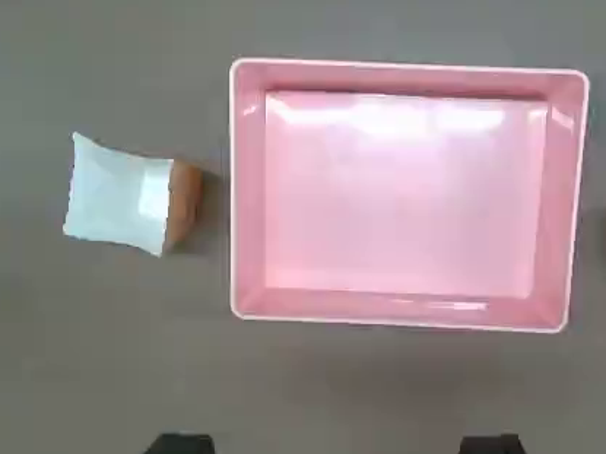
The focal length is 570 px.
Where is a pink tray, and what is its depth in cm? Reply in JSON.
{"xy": [406, 191], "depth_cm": 61.6}
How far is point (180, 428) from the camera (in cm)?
67.6
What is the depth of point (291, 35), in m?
0.593
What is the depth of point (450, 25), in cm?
58.6
